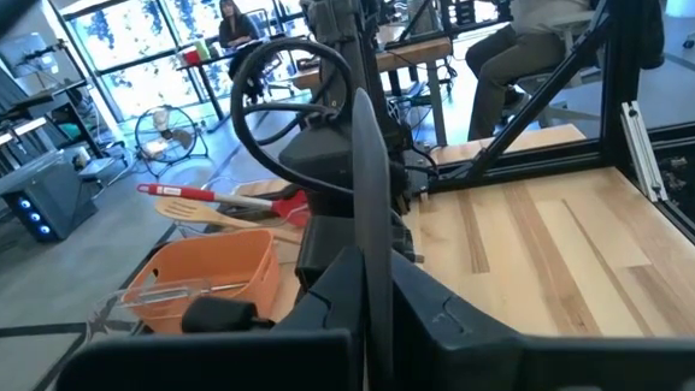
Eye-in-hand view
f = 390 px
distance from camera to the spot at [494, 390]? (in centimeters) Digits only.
4.2

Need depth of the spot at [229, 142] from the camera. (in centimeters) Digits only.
398.3

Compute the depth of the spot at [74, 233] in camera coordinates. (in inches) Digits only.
122.5

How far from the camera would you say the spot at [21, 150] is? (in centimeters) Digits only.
321.1

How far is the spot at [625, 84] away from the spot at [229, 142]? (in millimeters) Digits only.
3794

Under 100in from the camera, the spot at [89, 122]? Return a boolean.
False

